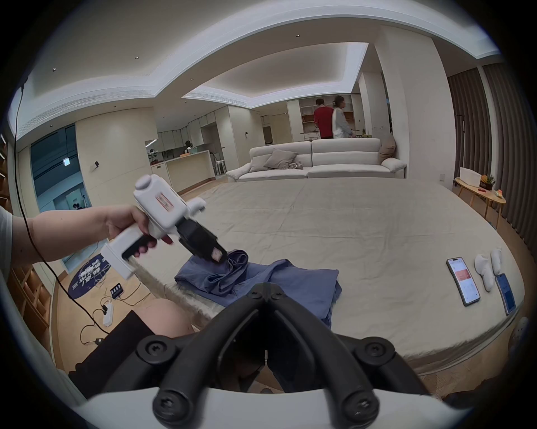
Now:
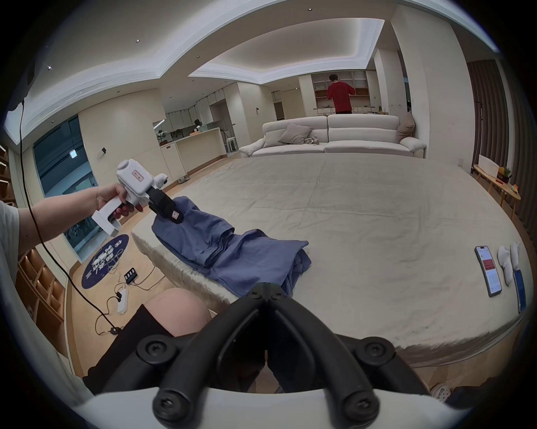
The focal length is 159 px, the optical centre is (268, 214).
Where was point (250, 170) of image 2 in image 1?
[233, 195]
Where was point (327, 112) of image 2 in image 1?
[313, 136]
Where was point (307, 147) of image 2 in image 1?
[290, 172]
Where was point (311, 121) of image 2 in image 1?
[296, 146]
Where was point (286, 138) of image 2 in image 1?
[271, 163]
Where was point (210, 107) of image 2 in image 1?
[201, 129]
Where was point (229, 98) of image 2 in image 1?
[220, 121]
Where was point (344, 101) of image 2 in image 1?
[329, 125]
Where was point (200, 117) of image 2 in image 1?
[191, 138]
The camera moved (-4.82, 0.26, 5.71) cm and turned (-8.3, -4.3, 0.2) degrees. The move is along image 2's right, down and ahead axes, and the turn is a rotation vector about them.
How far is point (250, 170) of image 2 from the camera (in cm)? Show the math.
In image 1: (233, 195)
Lens distortion: small
Corrected for the turn = (233, 195) rotated by (8.3, 4.3, -0.2) degrees = (244, 172)
Shift in x = 244 - 250 = -6 px, too small to triangulate
Depth by eye: about 101.0 cm
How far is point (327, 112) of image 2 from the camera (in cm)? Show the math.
In image 1: (313, 136)
Lens distortion: too large to triangulate
Depth by eye: about 452.8 cm
